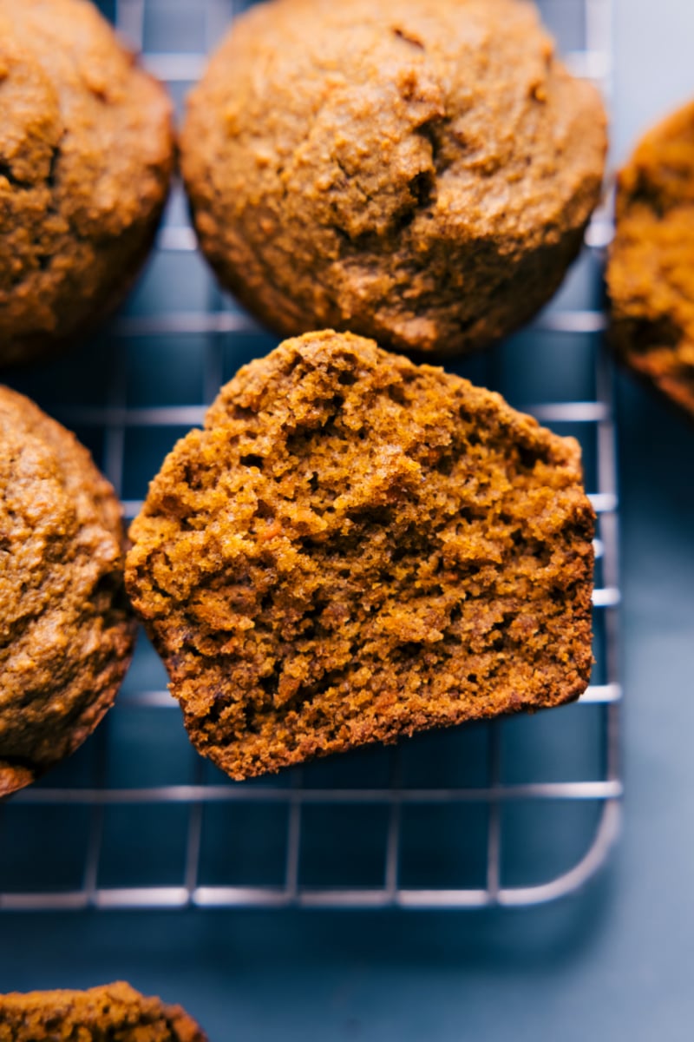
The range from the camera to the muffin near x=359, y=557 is 209 millimetres.
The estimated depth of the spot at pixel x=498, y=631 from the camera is 211 millimetres.
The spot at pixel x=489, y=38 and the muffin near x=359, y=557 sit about 84 millimetres from each other.
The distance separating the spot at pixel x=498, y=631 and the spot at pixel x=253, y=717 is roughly 39 millimetres.
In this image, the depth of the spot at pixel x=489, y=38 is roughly 218 millimetres.
